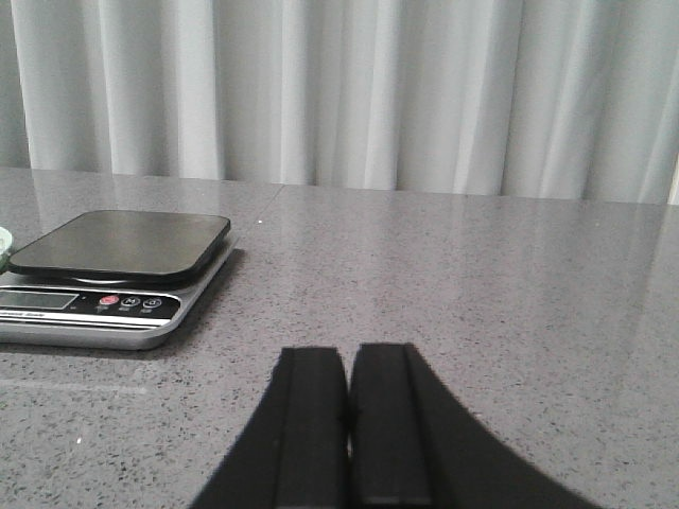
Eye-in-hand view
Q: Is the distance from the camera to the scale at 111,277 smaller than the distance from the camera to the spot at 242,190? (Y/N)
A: Y
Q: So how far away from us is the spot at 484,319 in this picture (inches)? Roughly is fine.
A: 16 inches
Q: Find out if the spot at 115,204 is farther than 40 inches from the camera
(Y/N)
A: N
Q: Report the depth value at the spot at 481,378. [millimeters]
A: 324 millimeters
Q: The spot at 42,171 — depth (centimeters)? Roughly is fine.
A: 82 centimeters
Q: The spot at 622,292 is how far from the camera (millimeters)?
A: 462 millimeters
